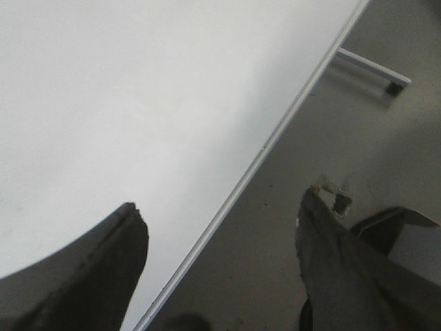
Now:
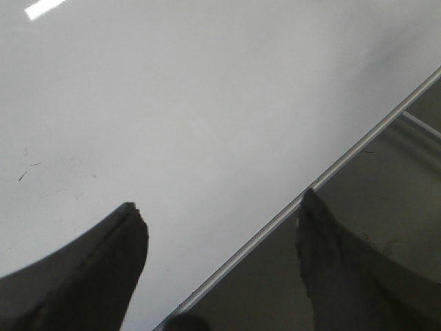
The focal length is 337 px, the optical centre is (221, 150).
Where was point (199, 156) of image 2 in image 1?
[131, 158]
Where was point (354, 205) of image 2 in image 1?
[307, 149]
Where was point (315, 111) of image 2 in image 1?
[245, 80]
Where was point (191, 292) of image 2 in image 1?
[159, 290]
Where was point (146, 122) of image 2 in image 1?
[58, 138]
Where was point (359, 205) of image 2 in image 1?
[311, 148]
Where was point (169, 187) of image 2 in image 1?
[107, 199]
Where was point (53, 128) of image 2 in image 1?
out of view
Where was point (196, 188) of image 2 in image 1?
[136, 191]
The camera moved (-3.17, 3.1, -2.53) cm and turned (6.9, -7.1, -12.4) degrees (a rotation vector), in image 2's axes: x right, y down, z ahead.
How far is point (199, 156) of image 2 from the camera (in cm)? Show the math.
Same point in image 1: (131, 158)
Lens distortion: small
Without the rotation = (131, 158) rotated by (-6.9, 7.1, 12.4) degrees = (170, 183)
Disparity in x = 170 - 199 = -29 px
Pixels from centre = 170 - 221 = -51 px
Depth = (focal length * move right - pixels from centre * move ahead) / disparity = (337 * (-3.17) - (-51) * (-2.53)) / (-29) = (-1068.29 - 129.03) / (-29) = -1197.32 / (-29) = 41.3 cm
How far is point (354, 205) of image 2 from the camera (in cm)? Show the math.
Same point in image 1: (307, 149)
Lens distortion: small
Without the rotation = (307, 149) rotated by (-6.9, 7.1, 12.4) degrees = (348, 214)
Disparity in y = 214 - 205 = 9 px, too small to triangulate
Depth ≈ 120.5 cm
